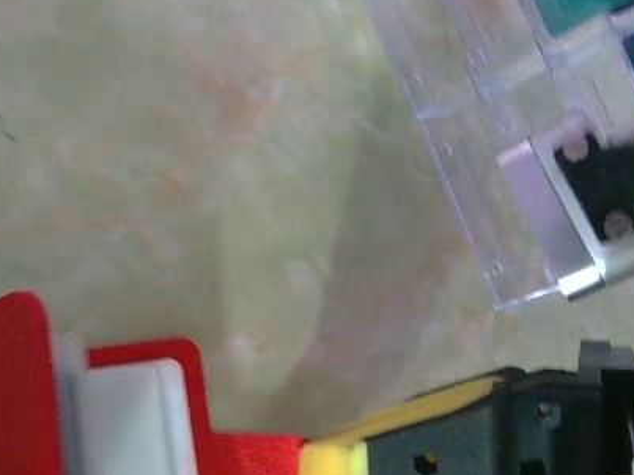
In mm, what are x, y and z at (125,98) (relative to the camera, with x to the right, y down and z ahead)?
(-64, -46, 204)

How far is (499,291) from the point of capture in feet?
0.970

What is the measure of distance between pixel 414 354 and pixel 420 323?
0.015m

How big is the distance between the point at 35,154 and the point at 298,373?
10.8 centimetres

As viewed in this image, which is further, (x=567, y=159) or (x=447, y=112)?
(x=447, y=112)

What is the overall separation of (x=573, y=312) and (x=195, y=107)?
226 millimetres

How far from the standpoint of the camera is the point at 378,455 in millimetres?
154

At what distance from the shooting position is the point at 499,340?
11.16 inches

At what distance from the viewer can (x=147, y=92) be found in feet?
0.691

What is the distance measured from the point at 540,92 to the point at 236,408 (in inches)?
9.50

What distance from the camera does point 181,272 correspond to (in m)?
0.194

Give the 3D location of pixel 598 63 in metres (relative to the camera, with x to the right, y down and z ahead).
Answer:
(0.138, -0.085, 0.319)

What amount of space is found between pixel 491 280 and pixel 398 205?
0.204 feet

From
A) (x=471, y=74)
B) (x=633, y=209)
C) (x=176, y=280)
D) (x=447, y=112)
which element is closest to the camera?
(x=633, y=209)

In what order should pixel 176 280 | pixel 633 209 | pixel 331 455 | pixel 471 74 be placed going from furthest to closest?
pixel 471 74, pixel 176 280, pixel 331 455, pixel 633 209

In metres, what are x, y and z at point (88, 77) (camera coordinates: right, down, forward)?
(-0.074, -0.051, 0.198)

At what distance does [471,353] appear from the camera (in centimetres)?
26.8

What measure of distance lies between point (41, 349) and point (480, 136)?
0.278 m

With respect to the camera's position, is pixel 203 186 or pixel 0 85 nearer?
pixel 0 85

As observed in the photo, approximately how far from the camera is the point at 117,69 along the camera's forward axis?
206 millimetres

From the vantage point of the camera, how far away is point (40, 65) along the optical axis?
0.189 meters

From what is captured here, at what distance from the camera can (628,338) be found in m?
0.358
